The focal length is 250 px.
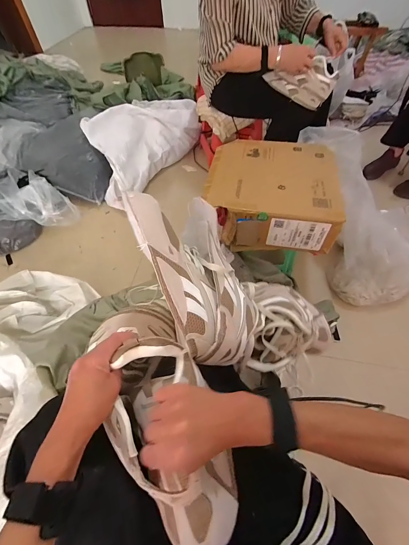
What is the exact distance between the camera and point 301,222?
0.67m

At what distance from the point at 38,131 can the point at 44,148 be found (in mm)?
142

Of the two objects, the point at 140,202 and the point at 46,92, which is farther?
the point at 46,92

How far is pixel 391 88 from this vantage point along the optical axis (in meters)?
1.82

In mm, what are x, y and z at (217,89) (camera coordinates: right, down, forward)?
(58, -798, 1094)

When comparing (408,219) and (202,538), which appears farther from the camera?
(408,219)

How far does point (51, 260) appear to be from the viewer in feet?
3.42

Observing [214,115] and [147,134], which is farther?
[147,134]

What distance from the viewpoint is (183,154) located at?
55.85 inches

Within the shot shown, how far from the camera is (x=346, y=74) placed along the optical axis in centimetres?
146.5

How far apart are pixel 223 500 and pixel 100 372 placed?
0.21m

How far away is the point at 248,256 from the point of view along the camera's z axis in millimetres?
894

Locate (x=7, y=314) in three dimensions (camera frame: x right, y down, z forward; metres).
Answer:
(-0.577, 0.125, 0.737)

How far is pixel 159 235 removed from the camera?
28.1 cm

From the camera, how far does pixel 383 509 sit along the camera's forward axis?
625mm

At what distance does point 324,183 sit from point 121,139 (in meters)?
1.00

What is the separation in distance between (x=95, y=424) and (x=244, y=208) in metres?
0.57

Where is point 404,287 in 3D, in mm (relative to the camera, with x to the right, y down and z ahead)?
(711, 54, 893)

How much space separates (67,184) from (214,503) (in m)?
1.28

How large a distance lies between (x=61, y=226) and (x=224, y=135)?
86.9 cm

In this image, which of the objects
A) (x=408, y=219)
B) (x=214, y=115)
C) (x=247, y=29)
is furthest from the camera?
(x=214, y=115)

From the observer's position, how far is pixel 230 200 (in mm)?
685

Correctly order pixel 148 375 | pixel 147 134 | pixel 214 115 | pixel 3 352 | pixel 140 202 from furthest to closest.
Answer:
1. pixel 147 134
2. pixel 214 115
3. pixel 3 352
4. pixel 148 375
5. pixel 140 202
